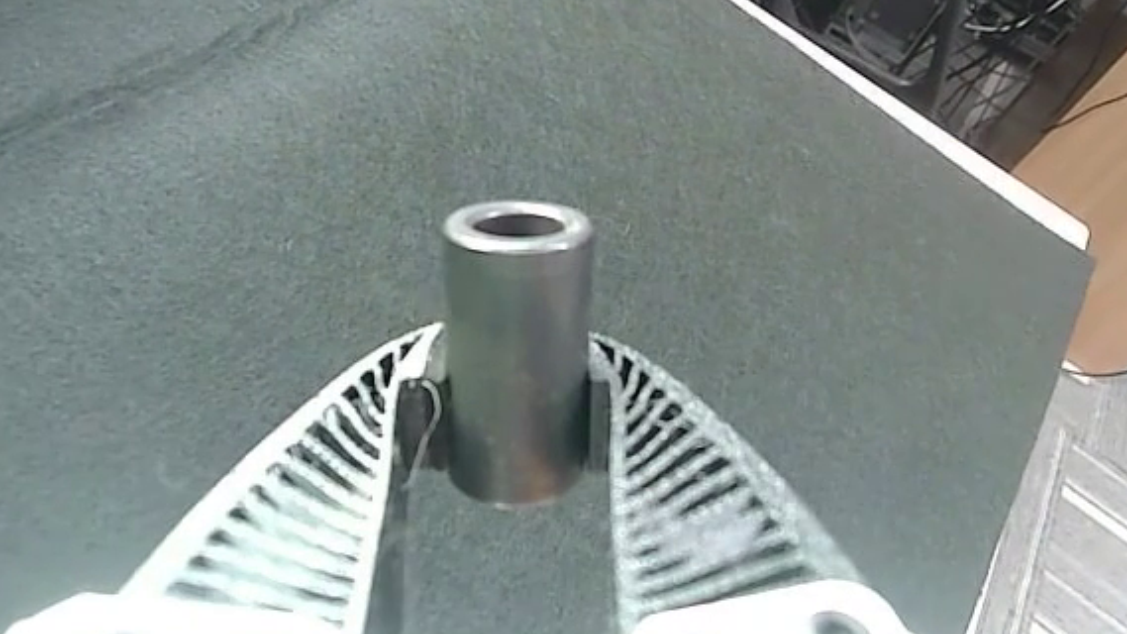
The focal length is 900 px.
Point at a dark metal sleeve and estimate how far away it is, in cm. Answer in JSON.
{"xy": [517, 256], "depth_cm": 11.3}
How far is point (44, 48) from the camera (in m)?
0.303
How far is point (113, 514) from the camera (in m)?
0.215
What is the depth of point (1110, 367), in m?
1.189
